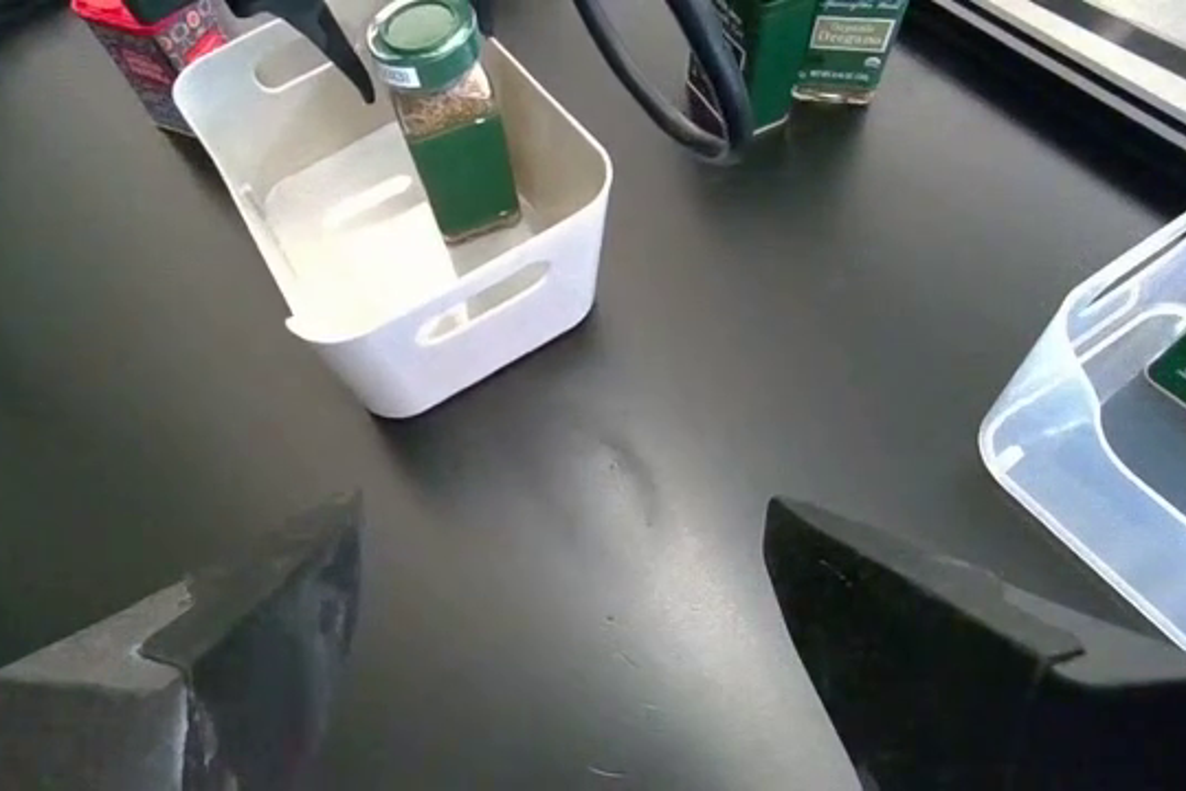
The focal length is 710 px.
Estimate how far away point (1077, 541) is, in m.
0.255
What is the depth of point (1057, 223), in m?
0.323
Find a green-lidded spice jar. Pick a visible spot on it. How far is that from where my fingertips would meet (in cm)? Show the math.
Where the fingertips would meet: at (570, 519), depth ≈ 10.9 cm
Green-lidded spice jar: at (422, 36), depth ≈ 28.3 cm
Ahead = object depth − fingertip depth = 28.3 − 10.9 = 17.4 cm
Right of the fingertips ≈ -4.2 cm
Down from the fingertips ≈ -16.4 cm
Straight-line distance = √(ahead² + right² + down²) = √(17.4² + (-4.2)² + (-16.4)²) = 24.3 cm
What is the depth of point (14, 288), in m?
0.409
